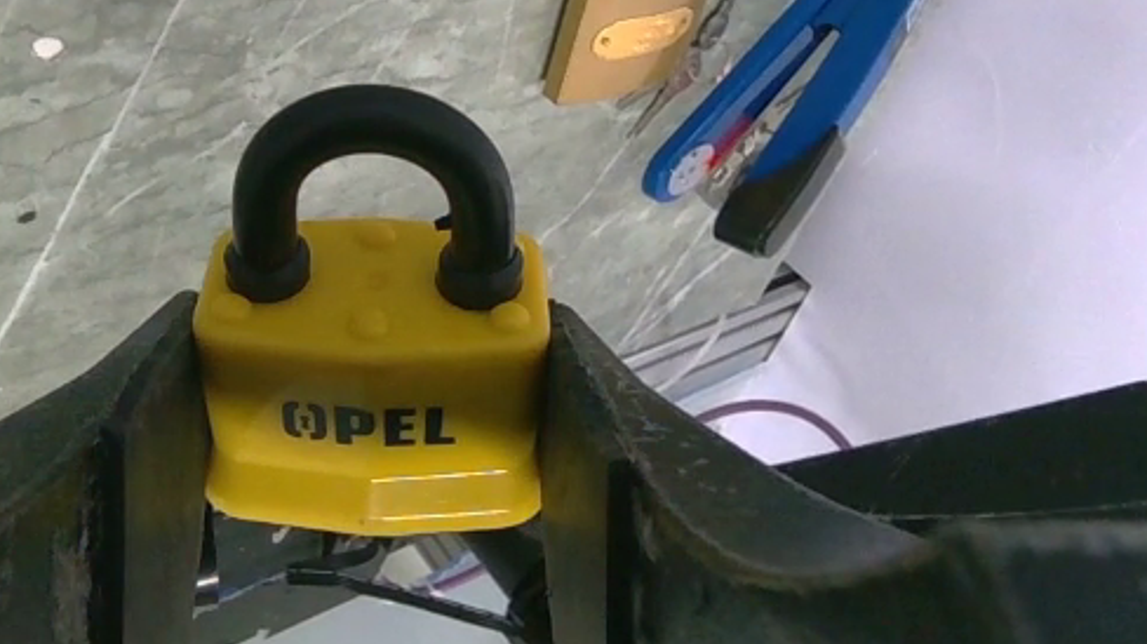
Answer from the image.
<question>Would the yellow padlock @ (370, 320) go between two walls 7.7 centimetres apart? (yes/no)</question>
<answer>yes</answer>
<question>Determine the distance from the black shackle @ (351, 121) to the yellow padlock @ (370, 320). In centimetres, please. Number only.</question>
<answer>2.6</answer>
